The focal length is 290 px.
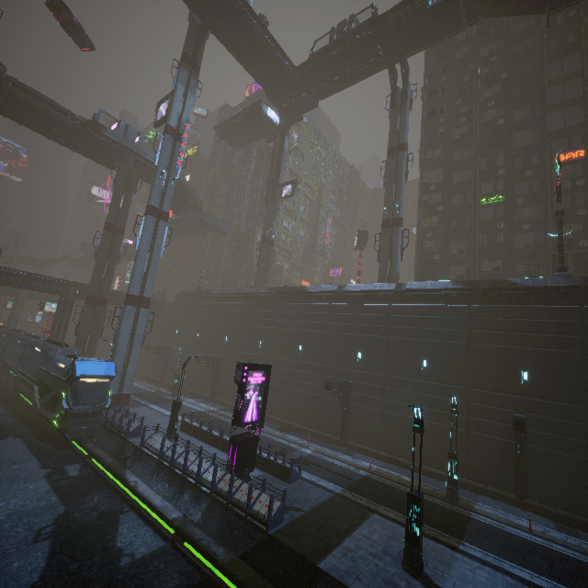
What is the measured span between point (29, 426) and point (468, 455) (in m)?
32.1

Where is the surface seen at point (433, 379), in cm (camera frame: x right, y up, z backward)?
(1062, -655, -2242)

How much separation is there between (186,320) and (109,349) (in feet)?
82.0

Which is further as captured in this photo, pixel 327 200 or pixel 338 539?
pixel 327 200

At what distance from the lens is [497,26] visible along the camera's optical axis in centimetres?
3522

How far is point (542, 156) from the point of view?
30766mm

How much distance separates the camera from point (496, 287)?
70.6 feet

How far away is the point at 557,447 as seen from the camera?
17484mm

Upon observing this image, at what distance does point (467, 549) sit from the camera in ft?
39.5

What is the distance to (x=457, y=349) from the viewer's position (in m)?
21.7

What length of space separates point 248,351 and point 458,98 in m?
41.4

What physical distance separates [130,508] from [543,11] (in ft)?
154

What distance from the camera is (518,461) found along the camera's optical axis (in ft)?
59.5

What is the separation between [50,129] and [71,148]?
2982 mm

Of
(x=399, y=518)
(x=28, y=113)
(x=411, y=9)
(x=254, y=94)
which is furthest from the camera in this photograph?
(x=254, y=94)

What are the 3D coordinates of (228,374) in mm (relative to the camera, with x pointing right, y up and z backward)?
(-8002, -9792, -35812)

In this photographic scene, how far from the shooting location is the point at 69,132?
34.6 m

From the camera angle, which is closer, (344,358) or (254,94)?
(344,358)

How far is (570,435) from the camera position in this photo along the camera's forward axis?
681 inches

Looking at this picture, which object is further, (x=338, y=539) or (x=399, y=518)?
(x=399, y=518)

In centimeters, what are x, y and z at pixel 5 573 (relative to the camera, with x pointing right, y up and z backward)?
(-934, -907, -953)

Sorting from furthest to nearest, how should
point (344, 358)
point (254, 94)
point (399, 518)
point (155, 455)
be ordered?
point (254, 94), point (344, 358), point (155, 455), point (399, 518)

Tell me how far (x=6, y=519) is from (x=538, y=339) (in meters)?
29.2
